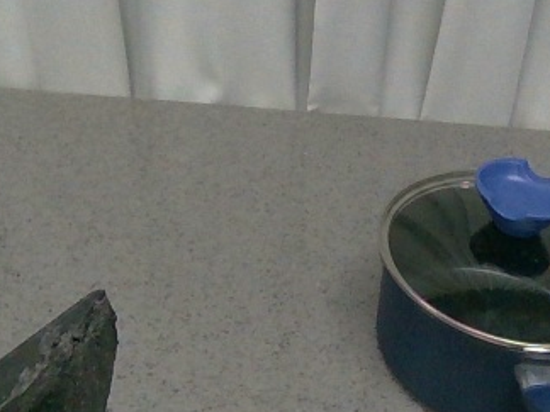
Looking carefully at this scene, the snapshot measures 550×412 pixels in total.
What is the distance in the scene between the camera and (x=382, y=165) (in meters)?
0.656

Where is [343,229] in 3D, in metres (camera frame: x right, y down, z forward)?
(0.059, 0.020, 0.572)

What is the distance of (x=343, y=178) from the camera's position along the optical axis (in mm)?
634

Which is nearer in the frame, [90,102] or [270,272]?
[270,272]

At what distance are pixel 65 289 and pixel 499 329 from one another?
31.2cm

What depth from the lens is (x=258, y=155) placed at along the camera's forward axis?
66.9 centimetres

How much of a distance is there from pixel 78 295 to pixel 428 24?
0.429 metres

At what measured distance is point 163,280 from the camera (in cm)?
51.7

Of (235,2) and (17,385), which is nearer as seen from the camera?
(17,385)

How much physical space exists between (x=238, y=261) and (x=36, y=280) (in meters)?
0.149

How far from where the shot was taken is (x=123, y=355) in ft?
1.495

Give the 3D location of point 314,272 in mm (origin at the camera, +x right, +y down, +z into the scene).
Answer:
(32, 51, 526)

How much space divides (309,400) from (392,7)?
41.7 centimetres

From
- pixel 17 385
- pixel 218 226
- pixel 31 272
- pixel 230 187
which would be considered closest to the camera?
pixel 17 385

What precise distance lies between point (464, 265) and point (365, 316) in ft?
0.349

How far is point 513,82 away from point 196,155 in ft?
1.106

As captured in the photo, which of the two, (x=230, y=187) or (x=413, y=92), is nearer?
(x=230, y=187)

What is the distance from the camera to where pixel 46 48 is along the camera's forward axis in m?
0.739

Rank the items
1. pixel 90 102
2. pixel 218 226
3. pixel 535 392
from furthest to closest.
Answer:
pixel 90 102, pixel 218 226, pixel 535 392

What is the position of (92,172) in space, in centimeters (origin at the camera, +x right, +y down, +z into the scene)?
(-16.6, -3.1, 63.8)

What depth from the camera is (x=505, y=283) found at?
1.273ft

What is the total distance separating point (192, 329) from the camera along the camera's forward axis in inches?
18.65

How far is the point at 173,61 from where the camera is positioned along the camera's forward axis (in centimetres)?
74.3
